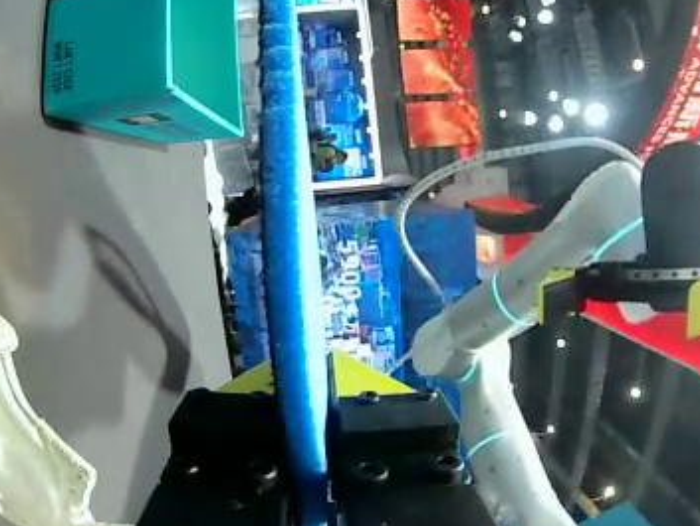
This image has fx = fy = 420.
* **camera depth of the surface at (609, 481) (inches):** 193
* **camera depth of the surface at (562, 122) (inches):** 213
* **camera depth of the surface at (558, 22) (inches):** 196
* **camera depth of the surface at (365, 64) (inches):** 246
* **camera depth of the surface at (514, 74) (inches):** 248
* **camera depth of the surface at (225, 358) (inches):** 38
